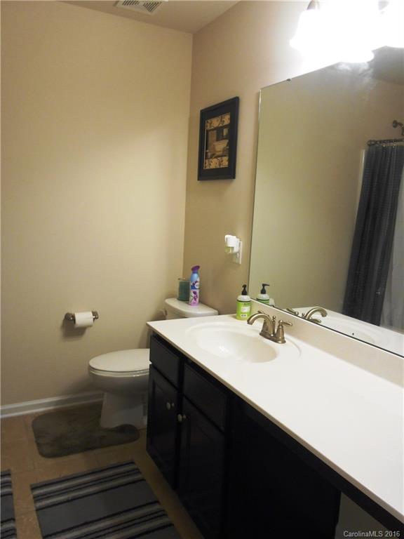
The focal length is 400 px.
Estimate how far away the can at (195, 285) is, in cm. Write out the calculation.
Endpoints: (195, 265), (193, 306)
Real span: about 26.0 cm
Span in pixels = sqrt((195 - 193)^2 + (306 - 265)^2) = 41 px
Distance from the camera = focal length * real span / span in pixels = 400 * 26.0 / 41 = 253.7 cm
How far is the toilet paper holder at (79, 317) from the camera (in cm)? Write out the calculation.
Endpoints: (63, 319), (98, 317)
Real span: about 22.3 cm
Span in pixels = sqrt((98 - 63)^2 + (319 - 317)^2) = 35 px
Distance from the camera = focal length * real span / span in pixels = 400 * 22.3 / 35 = 254.9 cm
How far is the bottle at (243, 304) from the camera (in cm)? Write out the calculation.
Endpoints: (245, 284), (242, 320)
Real span: about 19.2 cm
Span in pixels = sqrt((245 - 242)^2 + (320 - 284)^2) = 36 px
Distance from the camera = focal length * real span / span in pixels = 400 * 19.2 / 36 = 213.3 cm
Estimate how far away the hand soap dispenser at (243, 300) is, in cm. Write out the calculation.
Endpoints: (245, 284), (242, 320)
Real span: about 19.2 cm
Span in pixels = sqrt((245 - 242)^2 + (320 - 284)^2) = 36 px
Distance from the camera = focal length * real span / span in pixels = 400 * 19.2 / 36 = 213.3 cm
